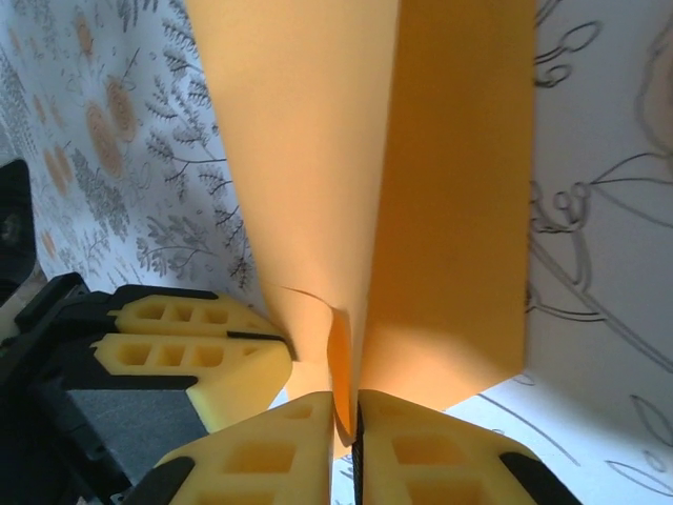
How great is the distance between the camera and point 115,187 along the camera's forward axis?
23.7 cm

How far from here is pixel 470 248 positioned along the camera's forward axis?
3.27 inches

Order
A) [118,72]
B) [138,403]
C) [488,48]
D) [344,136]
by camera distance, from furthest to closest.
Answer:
[118,72], [138,403], [344,136], [488,48]

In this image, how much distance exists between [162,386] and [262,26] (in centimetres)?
10.5

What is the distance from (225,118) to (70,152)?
0.206 metres

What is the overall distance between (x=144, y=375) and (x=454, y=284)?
3.84 inches

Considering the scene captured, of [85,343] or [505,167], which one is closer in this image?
[505,167]

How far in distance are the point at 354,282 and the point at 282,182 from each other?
1.45 inches

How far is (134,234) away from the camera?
24.3 cm

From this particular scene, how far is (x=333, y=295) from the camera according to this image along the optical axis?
0.122 metres

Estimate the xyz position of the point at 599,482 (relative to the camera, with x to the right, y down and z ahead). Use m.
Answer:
(0.055, 0.049, 0.086)

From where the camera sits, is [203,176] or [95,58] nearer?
[203,176]

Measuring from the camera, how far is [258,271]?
6.05 inches

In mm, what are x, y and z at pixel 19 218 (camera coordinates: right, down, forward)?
(-100, -11, 127)

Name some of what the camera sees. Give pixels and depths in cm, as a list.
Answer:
- orange paper (317,157): 10.7 cm

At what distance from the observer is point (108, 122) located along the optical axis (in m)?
0.207

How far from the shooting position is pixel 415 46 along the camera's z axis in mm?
75

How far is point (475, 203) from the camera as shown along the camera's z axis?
0.259 feet
